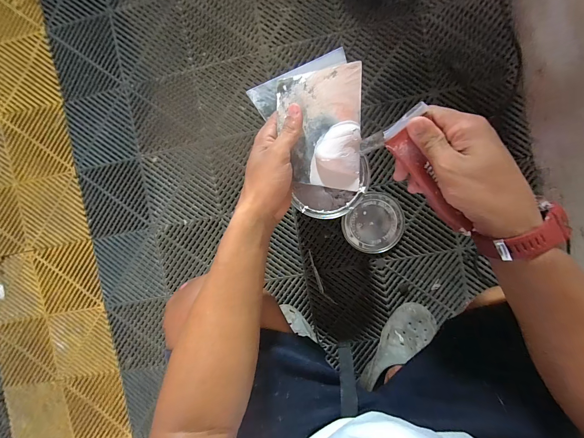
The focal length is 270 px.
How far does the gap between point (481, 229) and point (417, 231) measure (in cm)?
43.7

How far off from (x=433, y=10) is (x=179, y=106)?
681 millimetres

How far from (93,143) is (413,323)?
983 mm

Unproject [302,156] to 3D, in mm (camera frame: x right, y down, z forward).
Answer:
(13, -77, 329)

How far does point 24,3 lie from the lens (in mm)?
753

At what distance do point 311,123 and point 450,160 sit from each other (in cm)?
15.4

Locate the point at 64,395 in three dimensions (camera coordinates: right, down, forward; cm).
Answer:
(-67.0, 52.1, 79.7)

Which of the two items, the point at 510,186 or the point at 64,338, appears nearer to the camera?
the point at 510,186

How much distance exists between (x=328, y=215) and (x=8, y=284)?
977 mm

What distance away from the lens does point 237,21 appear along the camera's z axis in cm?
70.6

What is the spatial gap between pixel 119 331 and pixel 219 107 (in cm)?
69.3

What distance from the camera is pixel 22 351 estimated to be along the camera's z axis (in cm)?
82.0

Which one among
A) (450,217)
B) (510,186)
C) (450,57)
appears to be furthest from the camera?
(450,57)

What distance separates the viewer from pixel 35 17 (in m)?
0.746

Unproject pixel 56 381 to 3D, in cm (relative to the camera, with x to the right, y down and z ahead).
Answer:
(-69.8, 48.3, 80.1)

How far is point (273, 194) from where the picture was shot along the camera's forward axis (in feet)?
0.976

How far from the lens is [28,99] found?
785mm

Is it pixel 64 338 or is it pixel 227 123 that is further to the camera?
pixel 64 338

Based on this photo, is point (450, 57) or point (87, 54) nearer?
point (450, 57)

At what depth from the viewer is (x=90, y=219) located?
0.771 m

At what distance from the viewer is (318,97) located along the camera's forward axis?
31.7 centimetres

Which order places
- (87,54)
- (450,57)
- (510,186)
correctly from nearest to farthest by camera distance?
(510,186) → (450,57) → (87,54)

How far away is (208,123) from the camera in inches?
28.76
